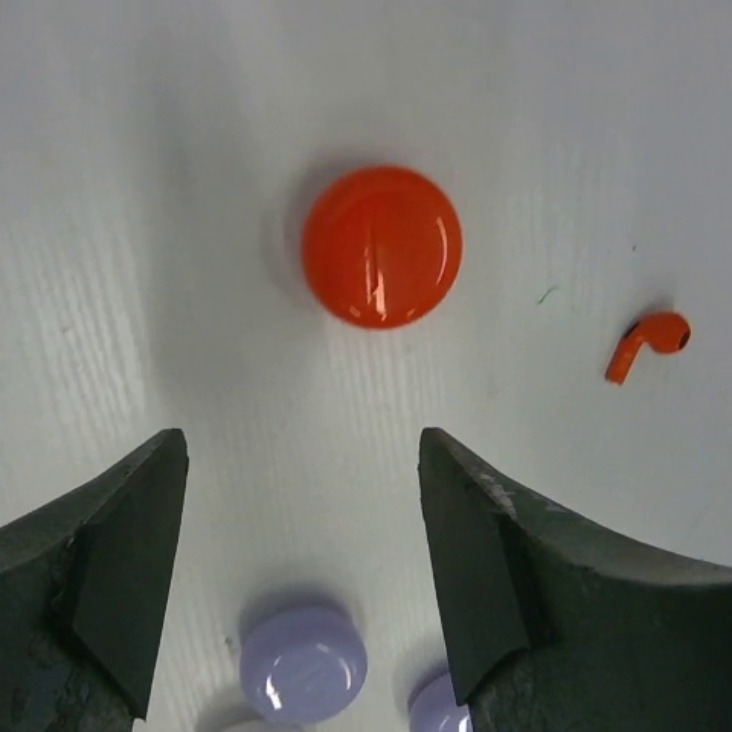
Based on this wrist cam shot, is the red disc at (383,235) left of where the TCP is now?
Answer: no
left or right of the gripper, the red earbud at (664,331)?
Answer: right
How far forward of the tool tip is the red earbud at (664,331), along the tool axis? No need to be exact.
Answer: 6 centimeters
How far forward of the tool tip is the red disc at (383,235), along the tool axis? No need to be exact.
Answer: 6 centimeters
